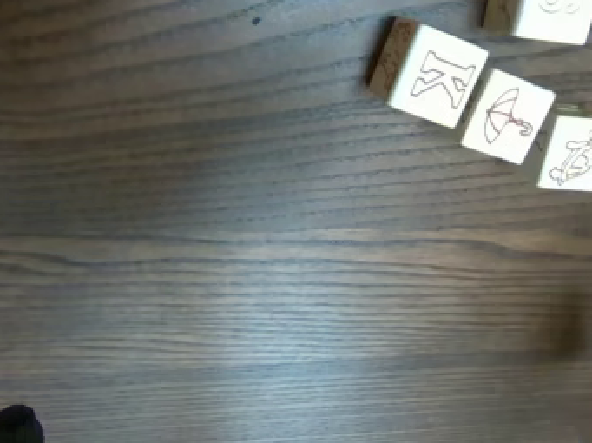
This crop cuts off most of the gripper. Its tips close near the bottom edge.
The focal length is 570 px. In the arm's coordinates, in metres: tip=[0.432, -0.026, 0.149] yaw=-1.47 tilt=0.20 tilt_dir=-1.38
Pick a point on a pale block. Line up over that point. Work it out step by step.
Pale block: pixel (429, 63)
Where the gripper would land: (254, 163)
Error right in the picture ≈ 0.062 m
Error up in the picture ≈ 0.043 m
Picture right, in the arm's axes = (cos(yaw), sin(yaw)) = (cos(-1.47), sin(-1.47)) = (0.101, -0.995)
Picture up, in the arm's axes = (-sin(yaw), cos(yaw)) = (0.995, 0.101)
Move = error right × picture right + error up × picture up = 0.062 × (0.101, -0.995) + 0.043 × (0.995, 0.101) = (0.049, -0.057) m
New position = tip + move = (0.432, -0.026) + (0.049, -0.057) = (0.481, -0.083) m
Distance to move = √(0.049² + (-0.057)²) = 0.075 m
Lined up to begin with (within 0.02 m)? 0.075 ≥ 0.02, so no
